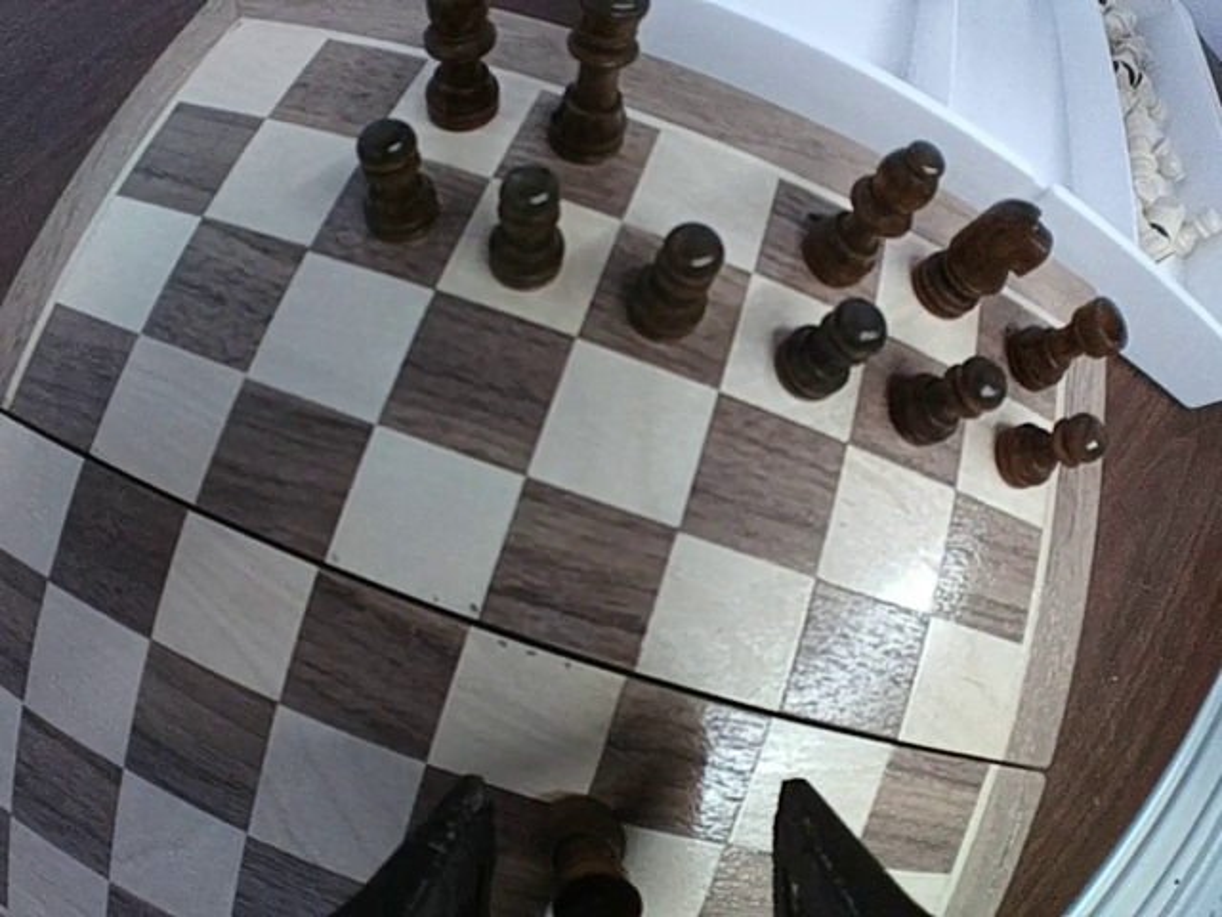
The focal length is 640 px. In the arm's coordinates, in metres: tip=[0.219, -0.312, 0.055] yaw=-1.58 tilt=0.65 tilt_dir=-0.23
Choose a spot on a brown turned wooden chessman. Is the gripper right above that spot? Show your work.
Brown turned wooden chessman: at (842, 247)
Going straight down, the gripper lands at: (617, 779)
Offset right in the picture ≈ 0.045 m
Offset up in the picture ≈ 0.107 m
Picture right, in the arm's axes = (cos(yaw), sin(yaw)) = (cos(-1.58), sin(-1.58)) = (-0.009, -1.000)
Picture up, in the arm's axes = (-sin(yaw), cos(yaw)) = (1.000, -0.009)
Move = offset right × picture right + offset up × picture up = 0.045 × (-0.009, -1.000) + 0.107 × (1.000, -0.009) = (0.107, -0.046) m
New position = tip + move = (0.219, -0.312) + (0.107, -0.046) = (0.326, -0.358) m
Length of the move = √(0.107² + (-0.046)²) = 0.116 m
Lined up (within 0.02 m)? 0.116 ≥ 0.02, so no
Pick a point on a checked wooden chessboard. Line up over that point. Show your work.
Checked wooden chessboard: at (631, 545)
Going straight down, the gripper lands at: (617, 779)
Offset right in the picture ≈ 0.002 m
Offset up in the picture ≈ 0.045 m
Picture right, in the arm's axes = (cos(yaw), sin(yaw)) = (cos(-1.58), sin(-1.58)) = (-0.009, -1.000)
Picture up, in the arm's axes = (-sin(yaw), cos(yaw)) = (1.000, -0.009)
Move = offset right × picture right + offset up × picture up = 0.002 × (-0.009, -1.000) + 0.045 × (1.000, -0.009) = (0.045, -0.002) m
New position = tip + move = (0.219, -0.312) + (0.045, -0.002) = (0.264, -0.314) m
Length of the move = √(0.045² + (-0.002)²) = 0.045 m
Lined up before the move (within 0.02 m)? 0.045 ≥ 0.02, so no
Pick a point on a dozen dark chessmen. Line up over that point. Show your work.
Dozen dark chessmen: at (1003, 243)
Going straight down, the gripper lands at: (617, 779)
Offset right in the picture ≈ 0.076 m
Offset up in the picture ≈ 0.105 m
Picture right, in the arm's axes = (cos(yaw), sin(yaw)) = (cos(-1.58), sin(-1.58)) = (-0.009, -1.000)
Picture up, in the arm's axes = (-sin(yaw), cos(yaw)) = (1.000, -0.009)
Move = offset right × picture right + offset up × picture up = 0.076 × (-0.009, -1.000) + 0.105 × (1.000, -0.009) = (0.104, -0.077) m
New position = tip + move = (0.219, -0.312) + (0.104, -0.077) = (0.323, -0.389) m
Length of the move = √(0.104² + (-0.077)²) = 0.129 m
Lined up before the move (within 0.02 m)? 0.129 ≥ 0.02, so no
